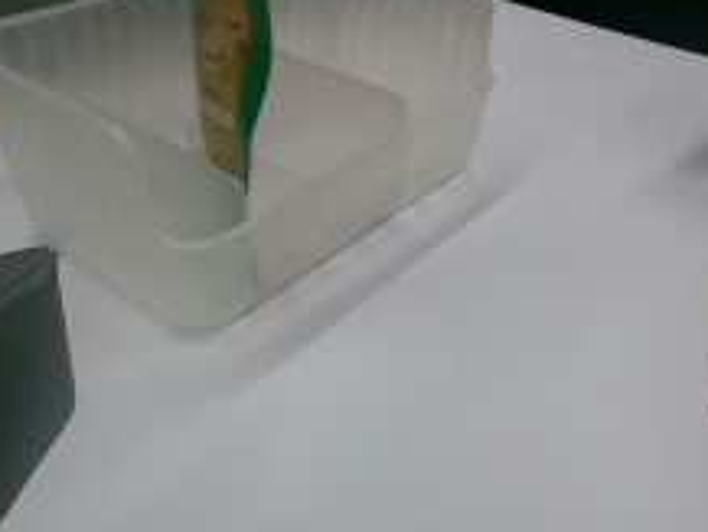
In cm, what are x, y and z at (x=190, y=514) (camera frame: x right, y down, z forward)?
(-5.1, 7.8, 21.9)

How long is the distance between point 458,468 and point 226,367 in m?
0.096

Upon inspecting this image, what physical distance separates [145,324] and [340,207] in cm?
9.7

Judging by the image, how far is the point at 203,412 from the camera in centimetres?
25.3

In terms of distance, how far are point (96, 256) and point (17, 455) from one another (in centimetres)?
23.1

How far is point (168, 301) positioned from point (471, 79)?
21.5cm

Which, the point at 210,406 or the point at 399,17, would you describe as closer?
the point at 210,406

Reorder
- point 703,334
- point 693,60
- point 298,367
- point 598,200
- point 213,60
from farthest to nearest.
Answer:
1. point 693,60
2. point 598,200
3. point 703,334
4. point 298,367
5. point 213,60

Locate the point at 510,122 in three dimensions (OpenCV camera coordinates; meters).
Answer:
(0.101, -0.093, 0.464)

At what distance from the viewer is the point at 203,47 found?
252mm

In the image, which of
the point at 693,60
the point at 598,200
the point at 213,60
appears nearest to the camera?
the point at 213,60

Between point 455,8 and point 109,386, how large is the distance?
0.266 metres

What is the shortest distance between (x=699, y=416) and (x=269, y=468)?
0.163 metres

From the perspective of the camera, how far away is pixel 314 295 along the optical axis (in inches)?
12.29

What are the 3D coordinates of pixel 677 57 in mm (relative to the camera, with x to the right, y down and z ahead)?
(265, -171, 589)

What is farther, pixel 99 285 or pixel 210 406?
pixel 99 285

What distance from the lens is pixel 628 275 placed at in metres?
0.337

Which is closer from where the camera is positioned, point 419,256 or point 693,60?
point 419,256

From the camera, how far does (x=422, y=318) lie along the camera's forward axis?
0.998 ft

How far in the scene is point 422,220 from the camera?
1.198 ft

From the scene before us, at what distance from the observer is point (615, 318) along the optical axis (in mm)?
310

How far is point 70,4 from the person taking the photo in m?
0.324

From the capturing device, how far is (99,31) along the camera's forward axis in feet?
1.093
